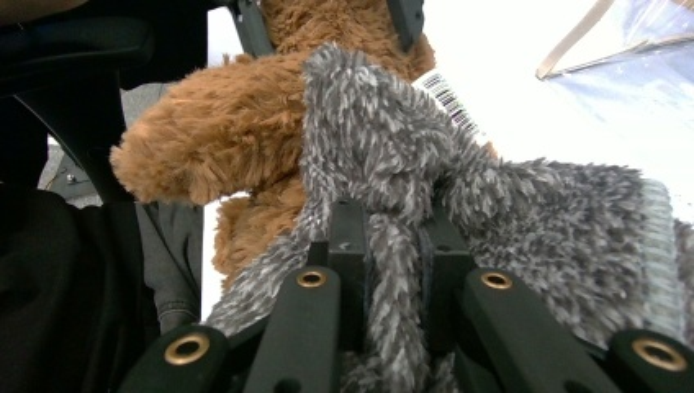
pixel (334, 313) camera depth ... 6.0 centimeters
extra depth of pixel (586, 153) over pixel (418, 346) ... 18.3 centimeters
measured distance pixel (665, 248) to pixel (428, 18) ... 39.0 centimeters
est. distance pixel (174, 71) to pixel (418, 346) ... 143.2 centimeters
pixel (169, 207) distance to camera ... 41.6 centimeters
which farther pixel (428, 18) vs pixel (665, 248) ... pixel (428, 18)
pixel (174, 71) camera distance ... 126.7 centimeters
